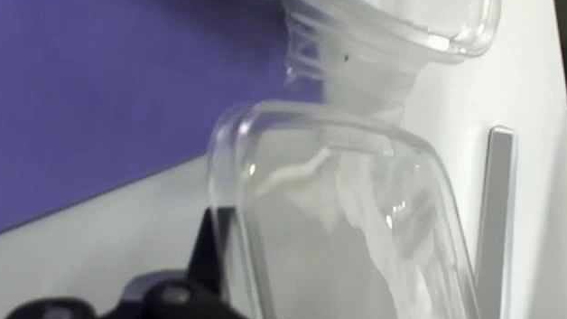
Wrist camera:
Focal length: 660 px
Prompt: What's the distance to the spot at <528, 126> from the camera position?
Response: 486 millimeters.

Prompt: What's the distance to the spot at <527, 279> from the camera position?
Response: 474 millimeters.

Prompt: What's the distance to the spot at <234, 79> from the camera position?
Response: 232 millimeters.

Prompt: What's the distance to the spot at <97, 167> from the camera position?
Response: 186 millimeters.

